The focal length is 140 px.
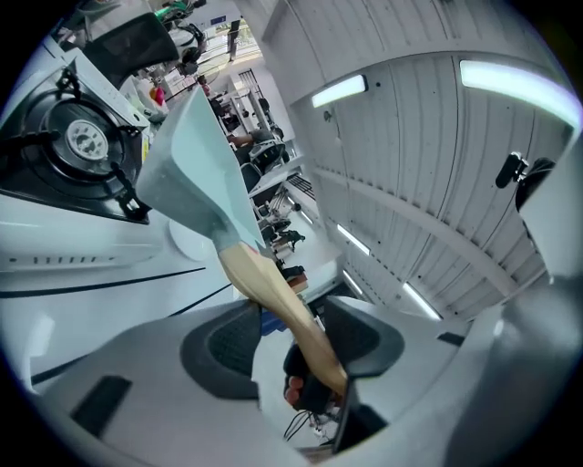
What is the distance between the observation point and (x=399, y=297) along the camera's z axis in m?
2.972

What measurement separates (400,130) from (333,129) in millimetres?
1394

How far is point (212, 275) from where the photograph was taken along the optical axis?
1.190 ft

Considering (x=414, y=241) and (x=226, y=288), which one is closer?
(x=226, y=288)

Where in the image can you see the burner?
(86, 138)

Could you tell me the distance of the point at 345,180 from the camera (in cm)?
284.6

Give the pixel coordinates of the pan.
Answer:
(196, 165)

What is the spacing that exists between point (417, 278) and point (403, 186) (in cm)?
190.8

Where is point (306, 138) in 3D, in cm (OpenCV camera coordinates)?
(36.9, -249.3, 322.1)

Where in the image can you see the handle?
(274, 296)

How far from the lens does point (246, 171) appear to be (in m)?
1.392

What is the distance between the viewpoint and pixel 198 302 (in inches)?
10.12

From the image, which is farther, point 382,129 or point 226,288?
point 382,129

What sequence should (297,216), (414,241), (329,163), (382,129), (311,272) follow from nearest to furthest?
(382,129) < (414,241) < (329,163) < (311,272) < (297,216)

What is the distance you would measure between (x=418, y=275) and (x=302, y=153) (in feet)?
12.950

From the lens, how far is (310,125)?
2814 millimetres

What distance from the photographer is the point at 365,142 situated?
184.4 centimetres

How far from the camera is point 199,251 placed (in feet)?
1.157

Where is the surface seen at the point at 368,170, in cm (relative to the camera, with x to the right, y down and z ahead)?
(134.6, -110.5, 214.3)

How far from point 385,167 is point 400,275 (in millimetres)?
2383
